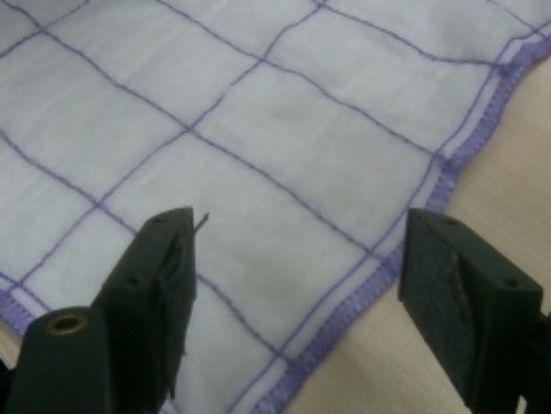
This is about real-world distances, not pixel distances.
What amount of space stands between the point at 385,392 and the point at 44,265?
115 millimetres

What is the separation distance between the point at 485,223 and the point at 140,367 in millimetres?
128

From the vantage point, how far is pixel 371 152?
169 mm

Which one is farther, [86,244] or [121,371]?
[86,244]

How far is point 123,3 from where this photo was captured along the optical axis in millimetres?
204

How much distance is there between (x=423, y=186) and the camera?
0.535ft

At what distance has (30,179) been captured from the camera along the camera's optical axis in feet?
0.526

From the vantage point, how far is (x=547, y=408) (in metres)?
0.066

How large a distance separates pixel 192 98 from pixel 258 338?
3.83 inches

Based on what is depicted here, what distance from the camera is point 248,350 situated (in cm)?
13.5

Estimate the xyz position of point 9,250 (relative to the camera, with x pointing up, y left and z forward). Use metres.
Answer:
(-0.015, 0.090, 0.148)

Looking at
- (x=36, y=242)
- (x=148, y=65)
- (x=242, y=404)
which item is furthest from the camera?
(x=148, y=65)

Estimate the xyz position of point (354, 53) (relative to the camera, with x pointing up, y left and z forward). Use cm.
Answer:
(6.5, -3.3, 19.2)

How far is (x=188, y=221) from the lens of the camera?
9.5cm

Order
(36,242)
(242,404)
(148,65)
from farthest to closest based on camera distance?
(148,65) → (36,242) → (242,404)

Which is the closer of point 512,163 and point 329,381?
point 329,381

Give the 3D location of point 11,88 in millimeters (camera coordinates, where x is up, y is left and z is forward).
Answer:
(49, 108, 180)

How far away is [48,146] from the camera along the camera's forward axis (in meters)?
0.167

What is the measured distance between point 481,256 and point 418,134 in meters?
0.102

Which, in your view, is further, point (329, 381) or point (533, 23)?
point (533, 23)

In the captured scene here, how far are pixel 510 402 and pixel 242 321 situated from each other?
0.267 ft

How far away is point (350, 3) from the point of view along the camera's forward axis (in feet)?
0.678

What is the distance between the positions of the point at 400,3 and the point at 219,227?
13.6 cm
